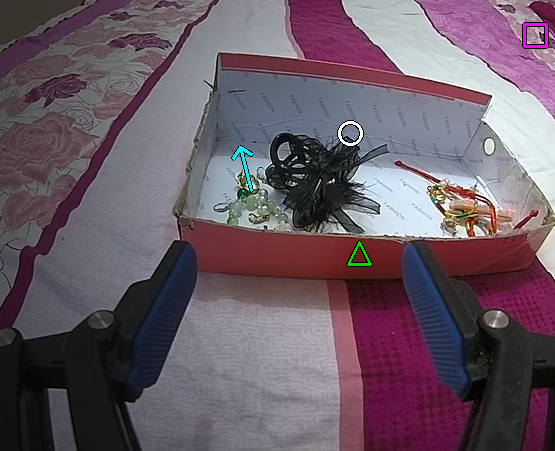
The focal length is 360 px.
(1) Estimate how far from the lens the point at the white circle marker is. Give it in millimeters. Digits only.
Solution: 337
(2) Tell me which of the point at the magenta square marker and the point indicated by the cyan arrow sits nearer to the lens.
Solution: point indicated by the cyan arrow
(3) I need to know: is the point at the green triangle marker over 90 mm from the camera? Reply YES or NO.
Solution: YES
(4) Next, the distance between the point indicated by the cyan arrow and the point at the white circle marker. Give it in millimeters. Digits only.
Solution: 108
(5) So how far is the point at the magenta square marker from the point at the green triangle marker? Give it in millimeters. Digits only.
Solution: 1434
